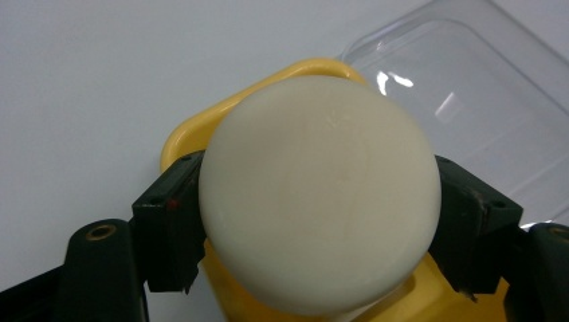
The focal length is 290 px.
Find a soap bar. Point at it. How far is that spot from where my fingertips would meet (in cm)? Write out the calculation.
Where the fingertips would meet: pixel (309, 180), depth ≈ 11.4 cm
Soap bar: pixel (321, 183), depth ≈ 7.2 cm
Ahead = object depth - fingertip depth = 7.2 - 11.4 = -4.2 cm
Right of the fingertips ≈ -0.1 cm
Down from the fingertips ≈ -0.2 cm
Distance = √(ahead² + right² + down²) = √((-4.2)² + (-0.1)² + (-0.2)²) = 4.2 cm
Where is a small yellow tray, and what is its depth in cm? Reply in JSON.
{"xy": [423, 301], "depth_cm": 12.6}
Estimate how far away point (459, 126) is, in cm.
15.3
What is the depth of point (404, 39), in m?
0.174
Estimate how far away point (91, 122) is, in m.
0.167
